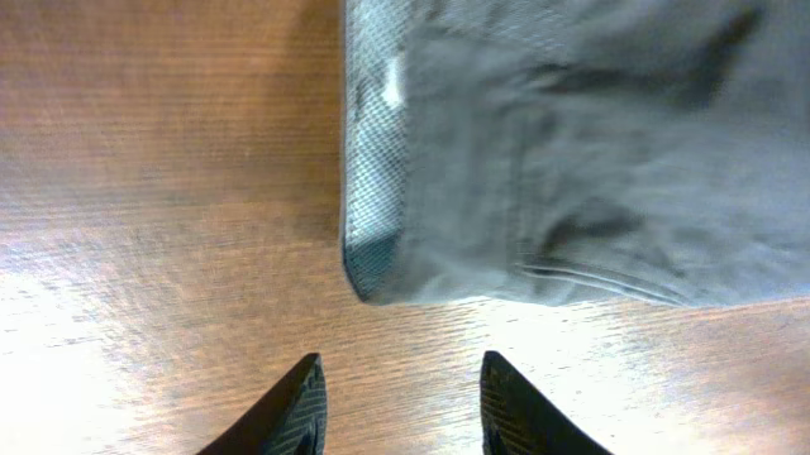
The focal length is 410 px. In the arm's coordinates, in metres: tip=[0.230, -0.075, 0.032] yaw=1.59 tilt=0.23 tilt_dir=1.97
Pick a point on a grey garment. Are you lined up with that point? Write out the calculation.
Grey garment: pixel (609, 153)
Where the gripper would land: (374, 281)
Error right in the image ≈ 0.081 m
Error up in the image ≈ 0.039 m
Image right, in the arm's axes = (cos(yaw), sin(yaw)) = (cos(1.59), sin(1.59)) = (-0.019, 1.000)
Image up, in the arm's axes = (-sin(yaw), cos(yaw)) = (-1.000, -0.019)
Move = error right * image right + error up * image up = 0.081 * (-0.019, 1.000) + 0.039 * (-1.000, -0.019) = (-0.041, 0.080) m
Target = tip + move = (0.230, -0.075) + (-0.041, 0.080) = (0.189, 0.005) m
Length of the move = sqrt((-0.041)^2 + 0.080^2) = 0.090 m
Lined up (within 0.02 m)? 0.090 >= 0.02, so no
